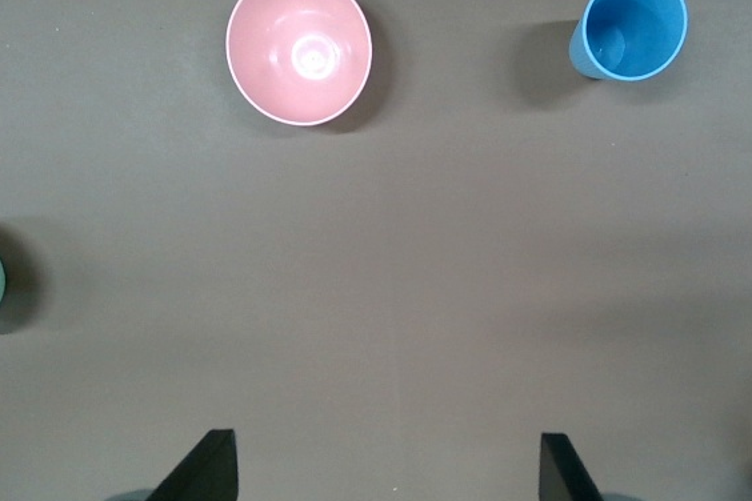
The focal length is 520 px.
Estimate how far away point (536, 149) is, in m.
0.53
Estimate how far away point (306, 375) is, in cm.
60.0
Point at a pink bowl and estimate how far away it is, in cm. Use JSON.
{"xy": [298, 35], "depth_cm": 50.6}
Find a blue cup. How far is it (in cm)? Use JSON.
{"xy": [630, 33], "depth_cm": 48.8}
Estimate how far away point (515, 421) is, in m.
0.60
